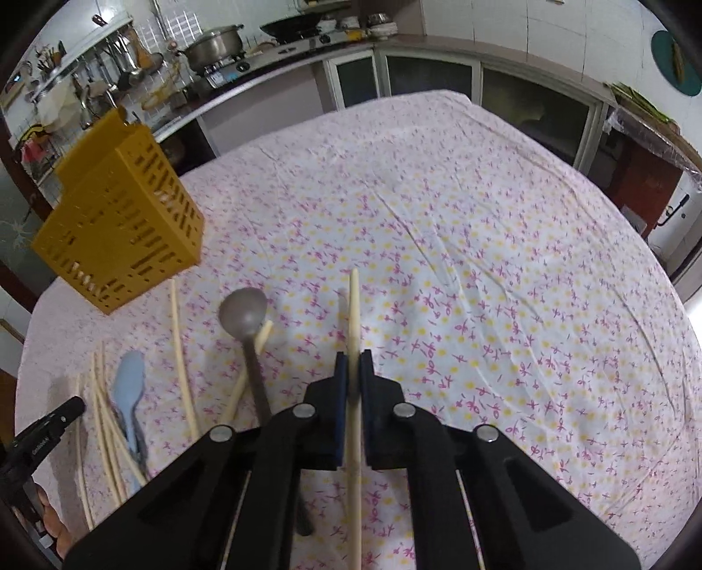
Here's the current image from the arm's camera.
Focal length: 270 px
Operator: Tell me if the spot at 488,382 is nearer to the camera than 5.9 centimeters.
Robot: no
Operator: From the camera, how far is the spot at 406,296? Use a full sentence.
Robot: The distance between the lens and the spot at 406,296 is 16.0 centimeters.
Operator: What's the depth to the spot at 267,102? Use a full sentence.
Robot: Looking through the camera, the spot at 267,102 is about 85.7 centimeters away.
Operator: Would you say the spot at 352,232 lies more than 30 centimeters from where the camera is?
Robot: no
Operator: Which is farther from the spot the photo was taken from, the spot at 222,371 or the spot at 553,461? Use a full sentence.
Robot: Of the spot at 222,371 and the spot at 553,461, the more remote from the camera is the spot at 222,371.
